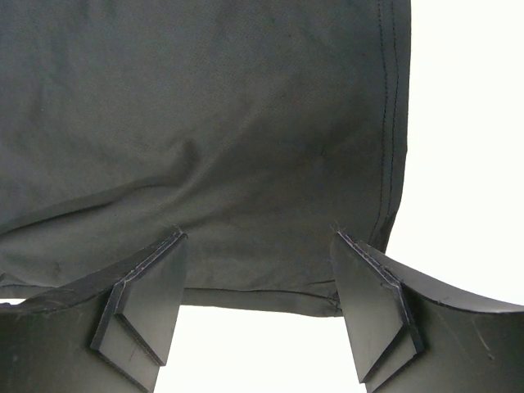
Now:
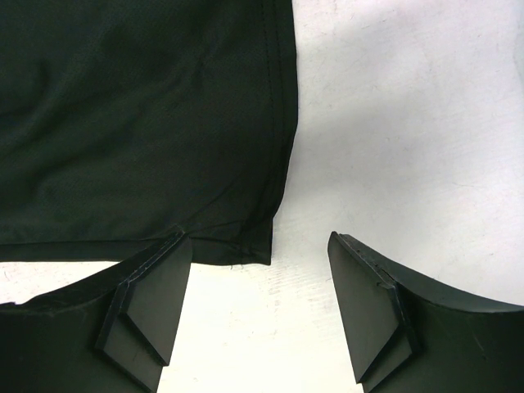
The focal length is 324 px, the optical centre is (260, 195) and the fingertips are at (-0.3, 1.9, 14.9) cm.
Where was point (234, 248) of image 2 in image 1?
[331, 304]
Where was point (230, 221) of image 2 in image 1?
[328, 280]
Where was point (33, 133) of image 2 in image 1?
[175, 202]
